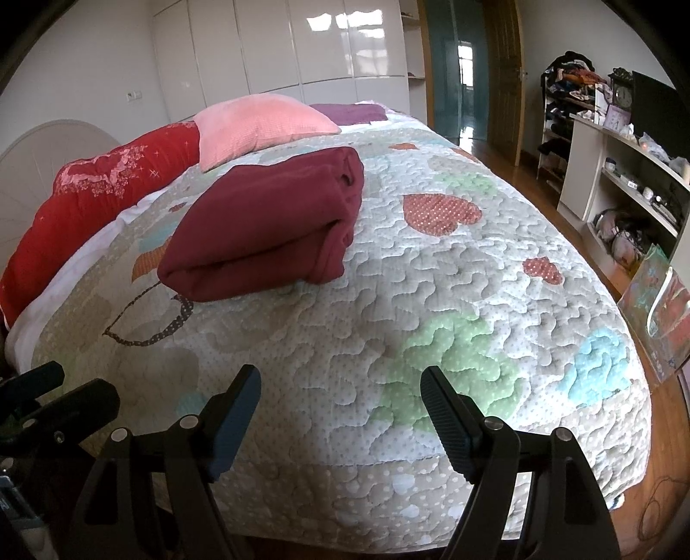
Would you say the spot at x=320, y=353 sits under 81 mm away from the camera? No
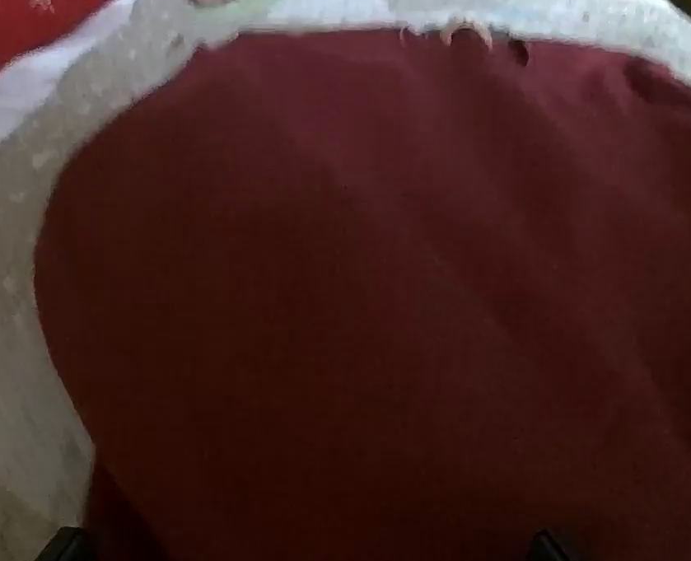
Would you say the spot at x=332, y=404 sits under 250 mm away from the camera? Yes
